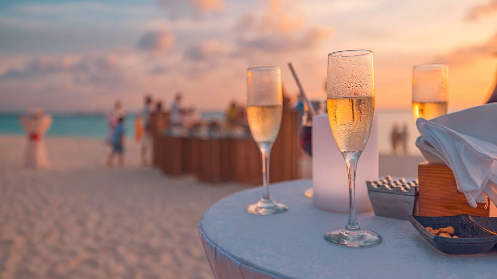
Quick one: the champagne flute at <351, 127> or the black drinking straw at <302, 92>, which is farther out from the camera?

black drinking straw

Is the white pillar candle at <338, 169> nearer to the point the photo was taken from than the glass stem at <351, 189>? (yes/no)

no

By what amount is the surface at <265, 131> deeper than the surface at <456, 163>? [cm] Roughly is fine. Number only.

13

The champagne flute at <351, 127> to the black drinking straw at <302, 92>, how far? [cm] Roughly is fine. Number only.

23

Quick one: depth of the surface at <356, 99>? [cm] Roughly is fine. Number only.

50

